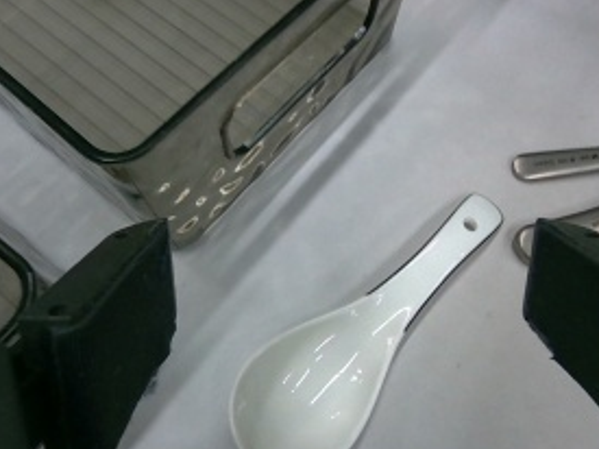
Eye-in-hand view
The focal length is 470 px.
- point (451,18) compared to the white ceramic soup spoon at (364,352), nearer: white ceramic soup spoon at (364,352)
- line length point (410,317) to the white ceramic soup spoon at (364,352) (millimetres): 21
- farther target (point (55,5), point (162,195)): point (55,5)
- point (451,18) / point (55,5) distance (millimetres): 197
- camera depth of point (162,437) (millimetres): 164
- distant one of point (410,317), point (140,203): point (410,317)
